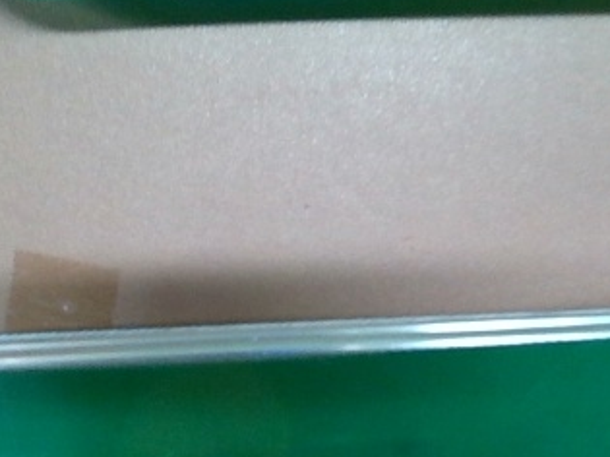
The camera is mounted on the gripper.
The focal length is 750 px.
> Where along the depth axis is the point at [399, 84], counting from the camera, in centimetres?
20.3 cm
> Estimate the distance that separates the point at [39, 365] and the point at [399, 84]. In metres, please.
0.118 m
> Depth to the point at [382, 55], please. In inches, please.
8.0 in
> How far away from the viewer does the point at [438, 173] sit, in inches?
8.1 in
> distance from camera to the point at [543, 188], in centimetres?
20.5 cm
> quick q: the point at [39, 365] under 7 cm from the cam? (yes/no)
no
